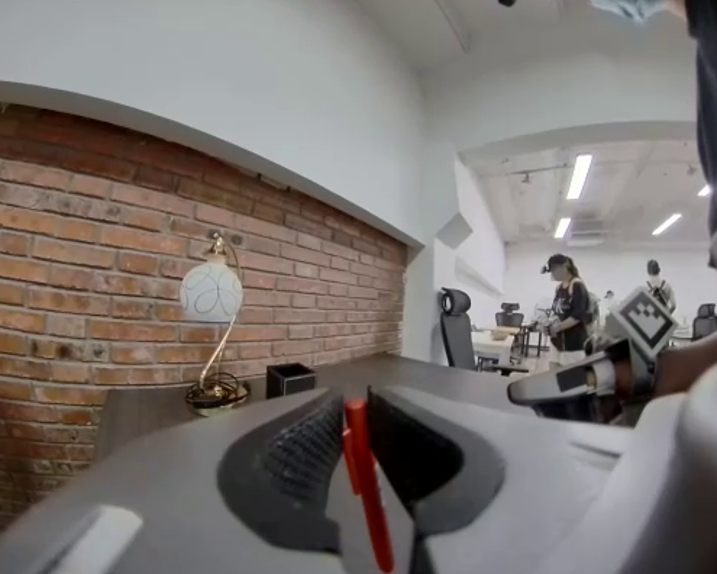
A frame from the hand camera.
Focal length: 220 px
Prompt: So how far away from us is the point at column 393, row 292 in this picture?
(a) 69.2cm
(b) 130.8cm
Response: (b) 130.8cm

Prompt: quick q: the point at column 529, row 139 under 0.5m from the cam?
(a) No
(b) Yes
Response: (a) No

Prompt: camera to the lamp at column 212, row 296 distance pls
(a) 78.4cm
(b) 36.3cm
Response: (b) 36.3cm

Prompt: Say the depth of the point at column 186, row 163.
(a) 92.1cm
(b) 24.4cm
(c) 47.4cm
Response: (c) 47.4cm

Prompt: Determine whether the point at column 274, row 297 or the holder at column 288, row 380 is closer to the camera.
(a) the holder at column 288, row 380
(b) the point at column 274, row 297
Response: (a) the holder at column 288, row 380

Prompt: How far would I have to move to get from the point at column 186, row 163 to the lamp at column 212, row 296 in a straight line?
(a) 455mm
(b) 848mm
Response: (a) 455mm

